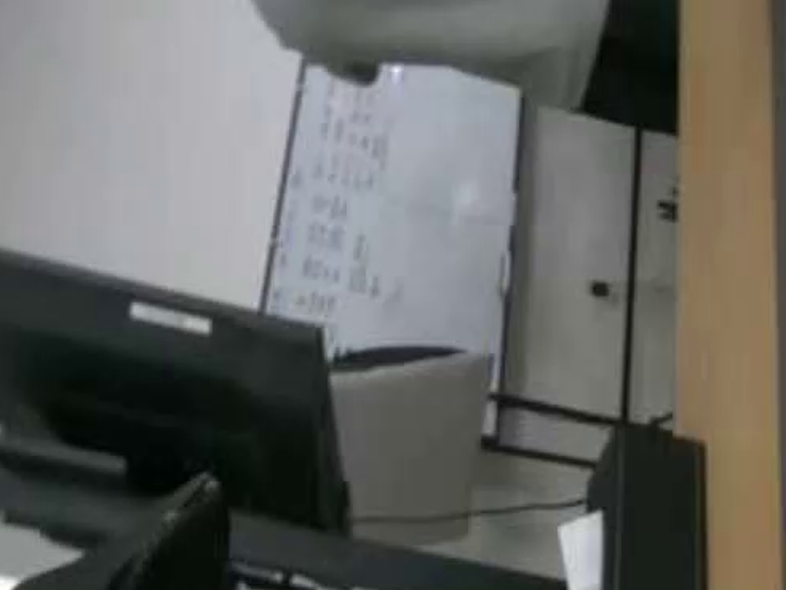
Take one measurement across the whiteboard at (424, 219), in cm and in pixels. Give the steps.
Physical size ≈ 87.7 cm
Endpoints: (280, 198), (510, 233)
Apparent size = √((510 − 280)² + (233 − 198)²) = 233 px
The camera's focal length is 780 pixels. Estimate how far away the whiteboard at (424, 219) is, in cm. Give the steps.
Depth = focal length × physical size ÷ apparent size = 780 × 87.7 ÷ 233 = 293.6 cm
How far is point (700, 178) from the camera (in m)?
0.885
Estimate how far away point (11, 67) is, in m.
3.059
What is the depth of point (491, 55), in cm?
132.5
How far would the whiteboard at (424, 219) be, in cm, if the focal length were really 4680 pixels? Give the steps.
Depth = focal length × physical size ÷ apparent size = 4680 × 87.7 ÷ 233 = 1761.5 cm
